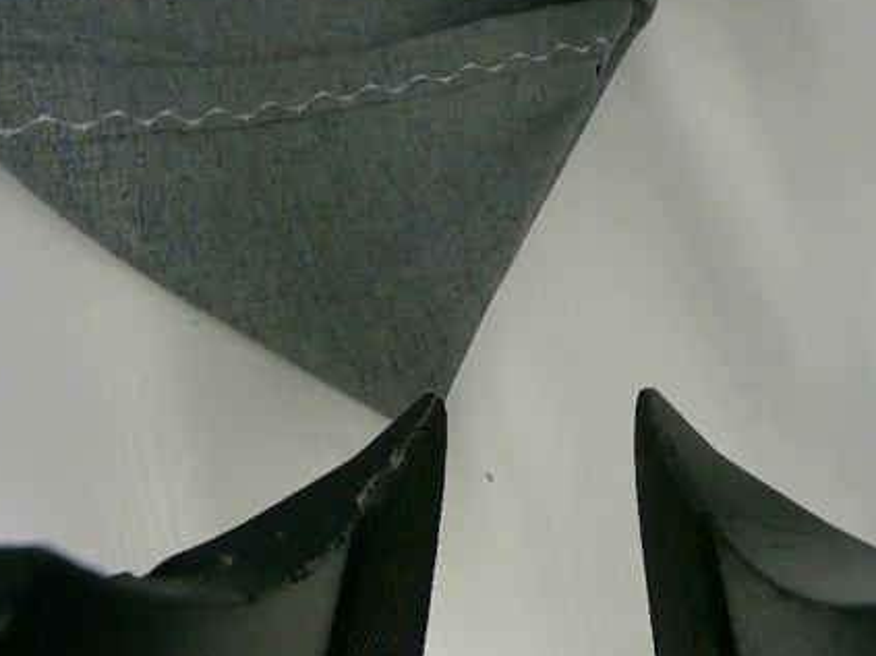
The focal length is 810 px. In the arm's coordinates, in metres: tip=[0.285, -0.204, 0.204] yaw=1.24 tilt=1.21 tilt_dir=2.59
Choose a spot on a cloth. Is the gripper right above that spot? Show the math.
Cloth: pixel (297, 50)
Going straight down, the gripper lands at: (290, 472)
Error right in the picture ≈ -0.012 m
Error up in the picture ≈ 0.174 m
Picture right, in the arm's axes = (cos(yaw), sin(yaw)) = (cos(1.24), sin(1.24)) = (0.325, 0.946)
Picture up, in the arm's axes = (-sin(yaw), cos(yaw)) = (-0.946, 0.325)
Move = error right × picture right + error up × picture up = -0.012 × (0.325, 0.946) + 0.174 × (-0.946, 0.325) = (-0.169, 0.045) m
New position = tip + move = (0.285, -0.204) + (-0.169, 0.045) = (0.116, -0.159) m
Length of the move = √((-0.169)² + 0.045²) = 0.175 m
Lined up (within 0.02 m)? 0.175 ≥ 0.02, so no
